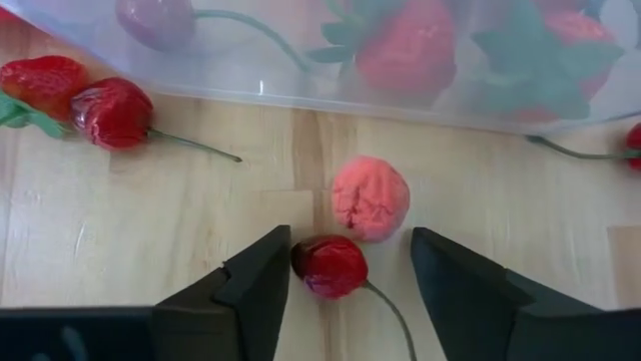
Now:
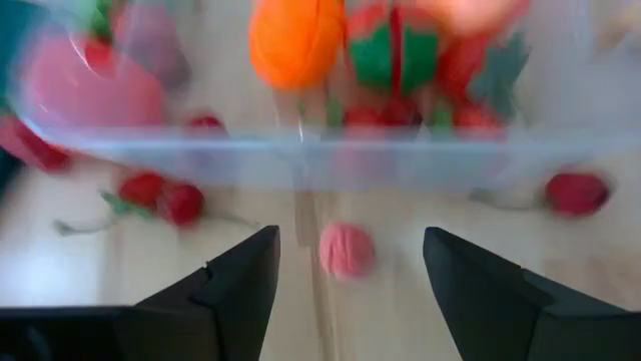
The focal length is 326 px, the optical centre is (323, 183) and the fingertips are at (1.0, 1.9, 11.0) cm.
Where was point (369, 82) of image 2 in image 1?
out of view
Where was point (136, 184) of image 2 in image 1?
[36, 73]
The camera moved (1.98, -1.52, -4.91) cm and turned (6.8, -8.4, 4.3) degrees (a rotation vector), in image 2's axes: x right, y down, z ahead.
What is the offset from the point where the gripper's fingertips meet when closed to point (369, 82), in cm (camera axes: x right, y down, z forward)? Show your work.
Match in image 1: out of view, so can't triangulate
Depth by eye ≈ 14.7 cm
Right of the camera = (x - centre x) · depth / focal length = (369 - 323) · 14.7 / 326 = 2.1 cm
Down from the camera = (y - centre y) · depth / focal length = (82 - 183) · 14.7 / 326 = -4.6 cm
From the fingertips = (right, down, depth) - fingertips = (2.1, -4.6, 14.7) - (1.0, 1.9, 11.0) = (1.1, -6.5, 3.7) cm
Between the fingers? no
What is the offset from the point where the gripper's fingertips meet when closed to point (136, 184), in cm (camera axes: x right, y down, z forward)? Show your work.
Match in image 1: (36, 73)
Lens distortion: small
Without the rotation = (36, 73) rotated by (-6.8, 8.4, -4.3) degrees = (113, 141)
Parallax in y = 141 - 184 = -43 px
Pixels from centre = 141 - 183 = -42 px
Depth = (focal length · move down - pixels from centre · move ahead) / parallax = (326 · (-1.52) - (-42) · (-4.91)) / (-43) = (-495.52 - 206.22) / (-43) = -701.74 / (-43) = 16.3 cm
Right of the camera = (x - centre x) · depth / focal length = (136 - 323) · 16.3 / 326 = -9.3 cm
Down from the camera = (y - centre y) · depth / focal length = (184 - 183) · 16.3 / 326 = 0.1 cm
From the fingertips = (right, down, depth) - fingertips = (-9.3, 0.1, 16.3) - (1.0, 1.9, 11.0) = (-10.3, -1.8, 5.3) cm
Between the fingers? no
